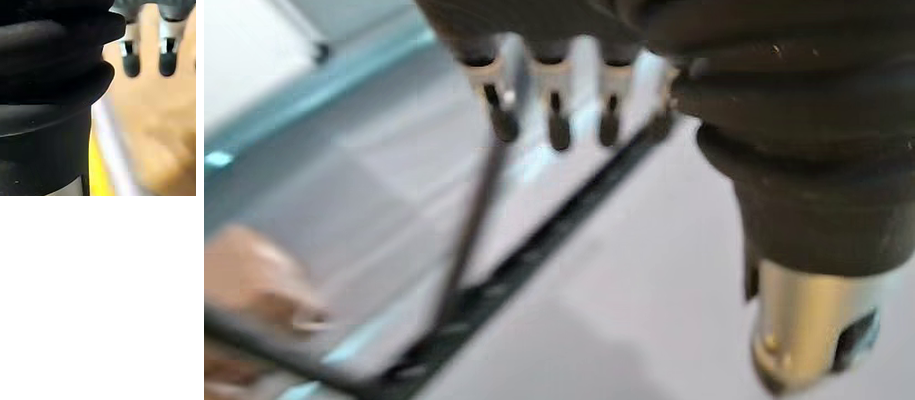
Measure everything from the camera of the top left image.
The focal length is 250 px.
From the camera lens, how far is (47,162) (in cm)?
7.5

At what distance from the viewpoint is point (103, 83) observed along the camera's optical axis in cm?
7.1

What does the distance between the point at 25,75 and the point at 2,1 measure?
0.015 metres

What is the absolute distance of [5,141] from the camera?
0.220 ft

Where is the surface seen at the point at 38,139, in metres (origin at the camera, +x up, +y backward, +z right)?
(-0.011, -0.069, -0.015)

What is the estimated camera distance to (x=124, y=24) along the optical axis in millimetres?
70

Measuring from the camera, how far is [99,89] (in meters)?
0.069

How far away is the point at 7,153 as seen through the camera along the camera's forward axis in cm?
6.9

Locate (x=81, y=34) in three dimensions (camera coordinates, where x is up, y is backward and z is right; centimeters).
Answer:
(1.4, -5.7, -0.3)

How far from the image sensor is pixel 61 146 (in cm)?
7.4

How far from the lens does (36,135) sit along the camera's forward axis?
68mm

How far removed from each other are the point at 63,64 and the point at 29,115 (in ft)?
0.046

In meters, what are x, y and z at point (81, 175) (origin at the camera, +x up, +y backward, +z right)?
(-0.026, -0.086, -0.005)

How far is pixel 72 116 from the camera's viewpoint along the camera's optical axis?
68 millimetres
